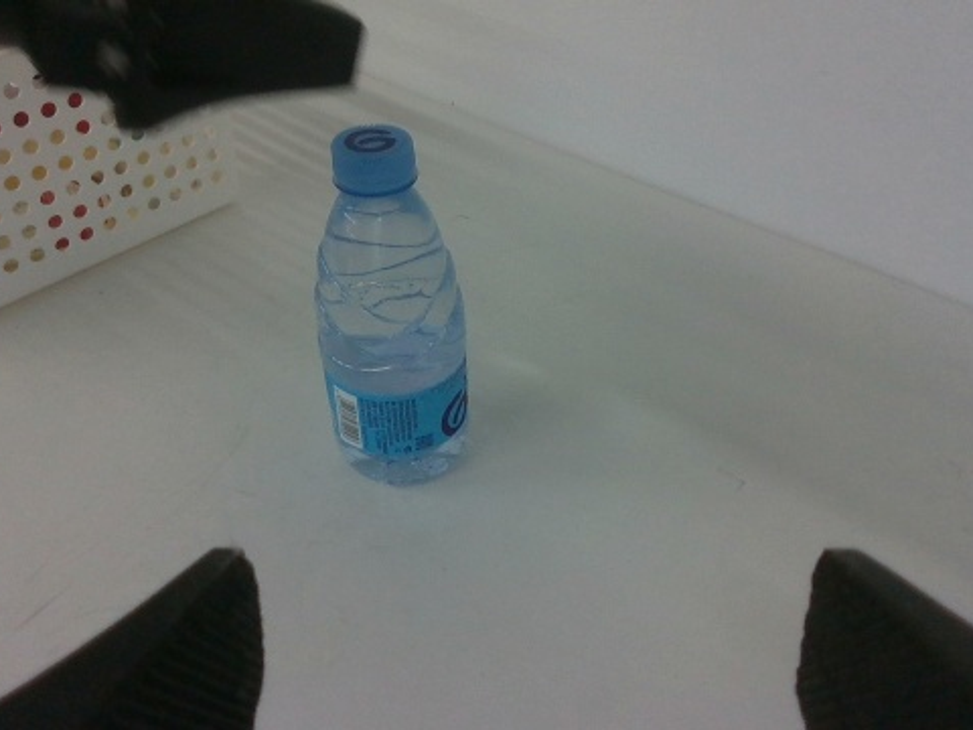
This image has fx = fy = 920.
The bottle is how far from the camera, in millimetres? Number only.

377

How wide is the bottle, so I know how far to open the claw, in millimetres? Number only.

62

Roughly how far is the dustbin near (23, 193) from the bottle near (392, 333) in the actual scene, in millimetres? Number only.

272

